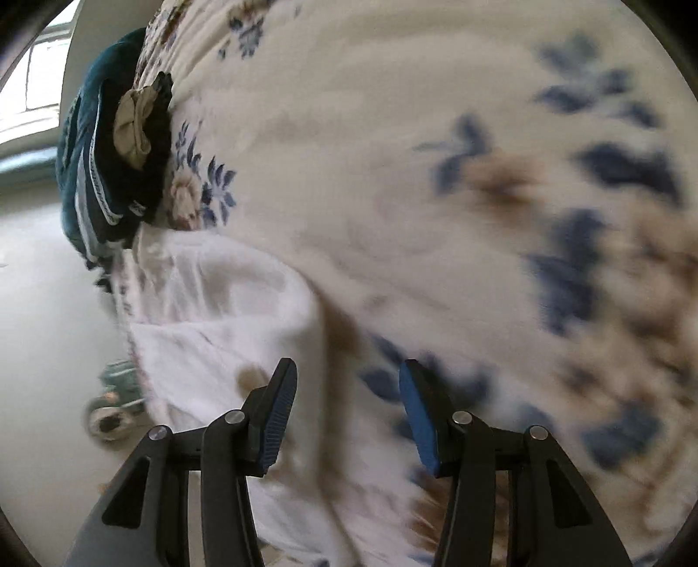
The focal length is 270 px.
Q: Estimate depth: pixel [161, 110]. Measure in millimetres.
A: About 241 mm.
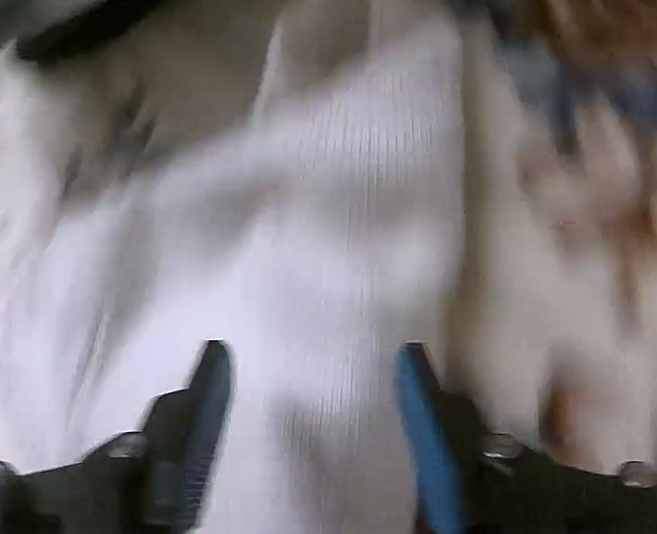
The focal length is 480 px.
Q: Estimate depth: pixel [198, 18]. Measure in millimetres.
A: About 214 mm.
